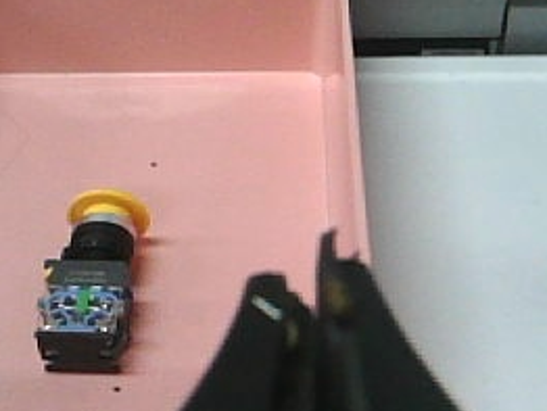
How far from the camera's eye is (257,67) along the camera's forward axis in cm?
59.5

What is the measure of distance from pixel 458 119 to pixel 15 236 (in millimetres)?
245

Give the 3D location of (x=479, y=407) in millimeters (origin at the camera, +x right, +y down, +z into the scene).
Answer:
(87, 84, 447)

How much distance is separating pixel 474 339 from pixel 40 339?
18.9cm

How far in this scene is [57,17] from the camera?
1.866 feet

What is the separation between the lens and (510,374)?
45.8cm

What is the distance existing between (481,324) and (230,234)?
127 millimetres

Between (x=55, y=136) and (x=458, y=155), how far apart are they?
0.219 meters

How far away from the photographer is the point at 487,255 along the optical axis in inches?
19.85

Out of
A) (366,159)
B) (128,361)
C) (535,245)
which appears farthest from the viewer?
(366,159)

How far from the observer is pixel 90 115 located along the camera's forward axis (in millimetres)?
573

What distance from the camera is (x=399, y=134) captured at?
56.3cm

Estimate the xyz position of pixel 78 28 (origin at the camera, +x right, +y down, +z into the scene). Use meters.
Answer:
(-0.110, -0.100, 0.574)

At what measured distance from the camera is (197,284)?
0.492 meters

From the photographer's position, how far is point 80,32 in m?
0.576

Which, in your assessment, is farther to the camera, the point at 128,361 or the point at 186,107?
the point at 186,107

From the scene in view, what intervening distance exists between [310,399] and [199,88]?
49.8 centimetres

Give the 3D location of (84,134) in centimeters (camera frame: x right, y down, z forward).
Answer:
(-10.3, -3.9, 56.2)

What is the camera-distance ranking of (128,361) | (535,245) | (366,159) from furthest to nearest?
1. (366,159)
2. (535,245)
3. (128,361)

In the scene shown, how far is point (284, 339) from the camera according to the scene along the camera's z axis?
0.321 feet

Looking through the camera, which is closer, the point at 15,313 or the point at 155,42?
the point at 15,313

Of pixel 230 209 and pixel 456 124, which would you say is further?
pixel 456 124
